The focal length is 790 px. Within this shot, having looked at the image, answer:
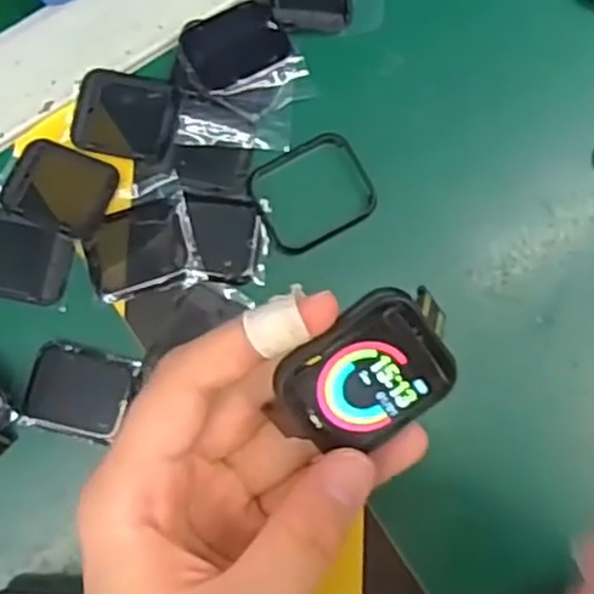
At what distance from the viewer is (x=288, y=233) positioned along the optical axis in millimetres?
301

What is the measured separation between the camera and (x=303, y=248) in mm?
301

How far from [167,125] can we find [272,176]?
0.046 meters

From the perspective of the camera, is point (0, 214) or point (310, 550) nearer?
point (310, 550)

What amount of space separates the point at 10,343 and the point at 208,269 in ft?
0.261

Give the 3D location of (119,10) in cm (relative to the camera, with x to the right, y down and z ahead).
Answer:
(-7.0, -11.3, 30.8)

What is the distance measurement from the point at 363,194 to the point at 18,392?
15.1 cm

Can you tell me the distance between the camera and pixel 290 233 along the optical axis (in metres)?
0.301

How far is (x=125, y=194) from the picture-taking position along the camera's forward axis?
30.1cm

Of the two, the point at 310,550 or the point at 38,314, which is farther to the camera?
the point at 38,314

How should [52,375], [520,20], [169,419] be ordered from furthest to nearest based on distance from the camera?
[520,20], [52,375], [169,419]

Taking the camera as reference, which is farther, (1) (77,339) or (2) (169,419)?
(1) (77,339)

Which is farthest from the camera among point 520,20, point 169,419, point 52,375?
point 520,20

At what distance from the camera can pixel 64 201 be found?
0.977 feet

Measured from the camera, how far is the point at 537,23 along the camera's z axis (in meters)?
0.330

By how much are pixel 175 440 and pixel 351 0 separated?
20.2 centimetres

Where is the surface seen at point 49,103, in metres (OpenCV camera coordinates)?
(-0.097, -0.076, 0.304)

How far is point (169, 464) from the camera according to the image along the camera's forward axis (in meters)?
0.199

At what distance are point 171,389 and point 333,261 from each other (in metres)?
0.123

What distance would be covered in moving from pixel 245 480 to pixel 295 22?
0.183m

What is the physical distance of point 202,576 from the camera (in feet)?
0.643

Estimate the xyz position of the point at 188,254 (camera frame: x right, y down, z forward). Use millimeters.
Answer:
(-41, -16, 298)

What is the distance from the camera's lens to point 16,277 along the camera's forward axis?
0.294 m
